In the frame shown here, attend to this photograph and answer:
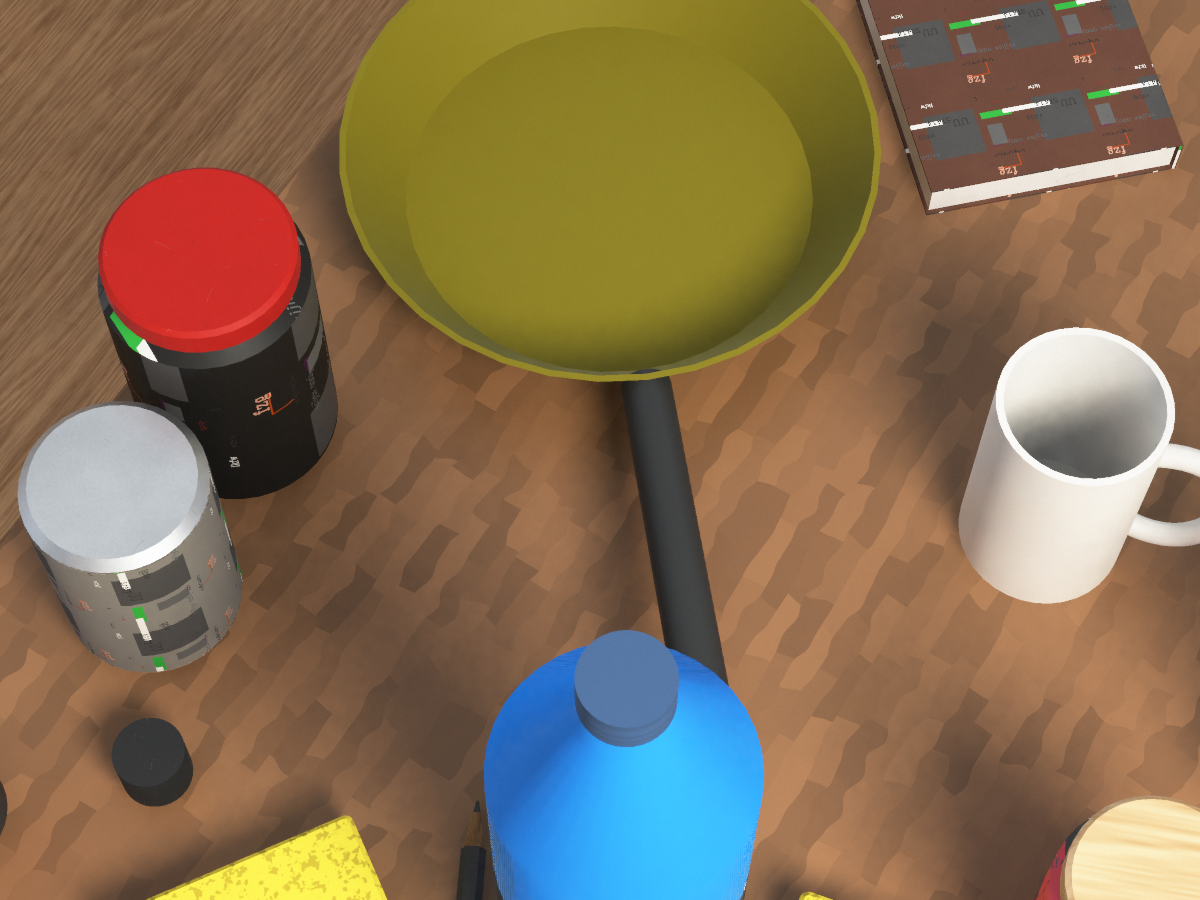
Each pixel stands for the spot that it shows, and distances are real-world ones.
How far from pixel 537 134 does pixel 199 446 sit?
269 millimetres

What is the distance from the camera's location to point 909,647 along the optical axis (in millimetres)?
1068

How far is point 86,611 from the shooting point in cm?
100.9

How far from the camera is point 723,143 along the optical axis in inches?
46.32

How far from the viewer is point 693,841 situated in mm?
771

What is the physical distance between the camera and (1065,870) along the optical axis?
34.72 inches

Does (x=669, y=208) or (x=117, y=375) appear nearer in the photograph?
(x=669, y=208)

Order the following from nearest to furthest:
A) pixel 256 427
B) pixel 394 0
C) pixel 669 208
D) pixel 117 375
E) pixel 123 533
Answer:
pixel 123 533
pixel 256 427
pixel 669 208
pixel 117 375
pixel 394 0

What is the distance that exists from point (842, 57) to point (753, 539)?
228mm

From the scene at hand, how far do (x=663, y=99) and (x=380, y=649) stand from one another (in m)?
0.300

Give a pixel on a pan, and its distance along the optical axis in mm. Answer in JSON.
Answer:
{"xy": [614, 203], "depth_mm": 1162}

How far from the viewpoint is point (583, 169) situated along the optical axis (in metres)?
1.170

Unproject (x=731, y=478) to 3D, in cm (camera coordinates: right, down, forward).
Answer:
(5.7, 1.2, 110.4)

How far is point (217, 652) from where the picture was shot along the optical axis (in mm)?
1067

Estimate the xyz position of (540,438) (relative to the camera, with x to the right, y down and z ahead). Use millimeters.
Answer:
(-26, -5, 1112)

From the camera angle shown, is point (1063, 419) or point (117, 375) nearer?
point (1063, 419)

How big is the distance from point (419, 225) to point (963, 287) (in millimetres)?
247

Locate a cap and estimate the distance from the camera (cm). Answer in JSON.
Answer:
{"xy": [152, 762], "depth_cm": 101.9}

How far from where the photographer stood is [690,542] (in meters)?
1.025
